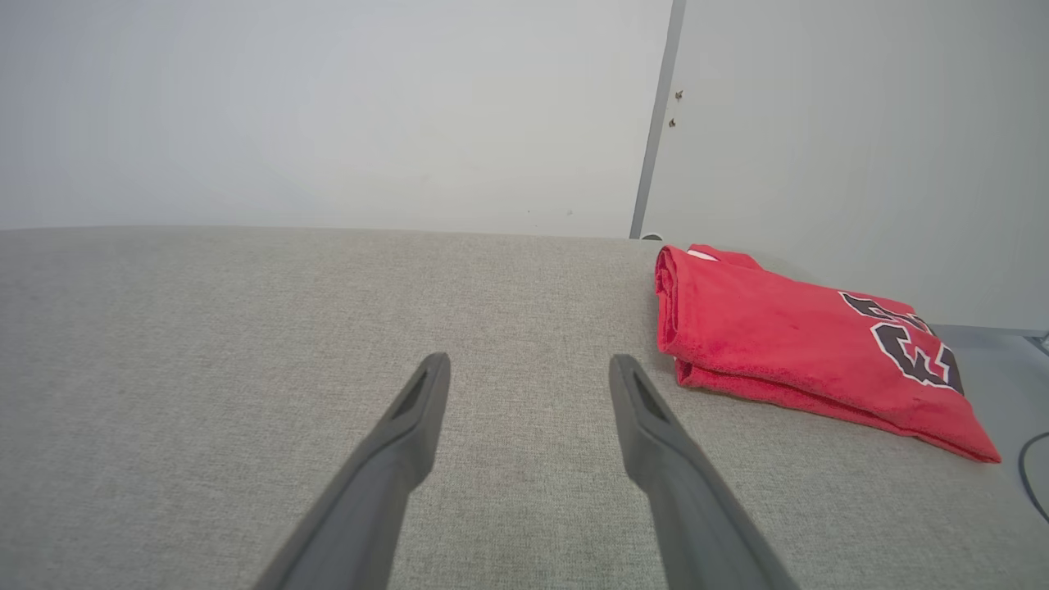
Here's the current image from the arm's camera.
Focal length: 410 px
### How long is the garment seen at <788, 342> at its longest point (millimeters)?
Probably 197mm.

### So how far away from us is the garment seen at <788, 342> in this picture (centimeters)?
The camera is 25.1cm from the garment seen at <788, 342>.

